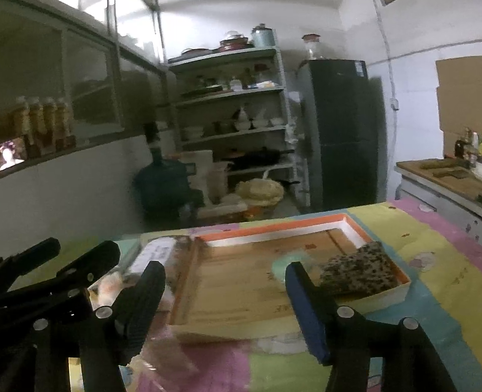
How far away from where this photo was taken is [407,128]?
4.960ft

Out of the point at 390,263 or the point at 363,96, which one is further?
the point at 363,96

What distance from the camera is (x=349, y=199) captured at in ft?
6.627

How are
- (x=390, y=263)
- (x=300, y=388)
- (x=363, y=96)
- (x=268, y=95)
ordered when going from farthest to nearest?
(x=268, y=95), (x=363, y=96), (x=390, y=263), (x=300, y=388)

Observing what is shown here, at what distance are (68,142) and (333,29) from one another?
2.689 m

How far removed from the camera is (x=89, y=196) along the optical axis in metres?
0.691

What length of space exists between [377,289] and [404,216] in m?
0.283

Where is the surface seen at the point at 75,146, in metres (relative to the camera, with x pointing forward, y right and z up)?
(0.629, -0.550, 0.172)

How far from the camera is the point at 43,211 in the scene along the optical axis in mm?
464

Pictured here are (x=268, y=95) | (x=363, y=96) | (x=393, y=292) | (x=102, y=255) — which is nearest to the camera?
(x=102, y=255)

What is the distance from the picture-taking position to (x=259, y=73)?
80.60 inches

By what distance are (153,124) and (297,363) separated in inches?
42.94

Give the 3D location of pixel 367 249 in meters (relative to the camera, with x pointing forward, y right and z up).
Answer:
(0.301, 0.186, -0.076)

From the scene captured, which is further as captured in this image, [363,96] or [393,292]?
[363,96]

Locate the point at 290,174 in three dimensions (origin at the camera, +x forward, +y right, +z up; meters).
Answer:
(2.128, 0.460, 0.200)

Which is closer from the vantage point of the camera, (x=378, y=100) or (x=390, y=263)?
(x=390, y=263)

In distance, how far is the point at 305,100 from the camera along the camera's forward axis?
6.436ft

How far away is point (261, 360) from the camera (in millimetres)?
201

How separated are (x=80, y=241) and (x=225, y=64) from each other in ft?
6.838

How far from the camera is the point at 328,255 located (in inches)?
14.34

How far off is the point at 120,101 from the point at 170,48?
1315 mm

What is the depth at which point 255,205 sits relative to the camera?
113.1cm

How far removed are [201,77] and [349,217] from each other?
7.111 feet
